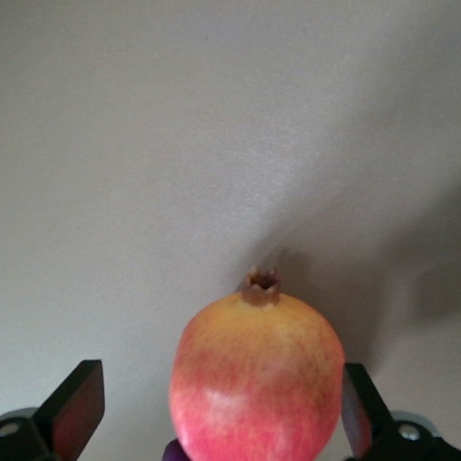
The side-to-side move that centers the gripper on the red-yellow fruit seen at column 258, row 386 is 12 mm to the right.
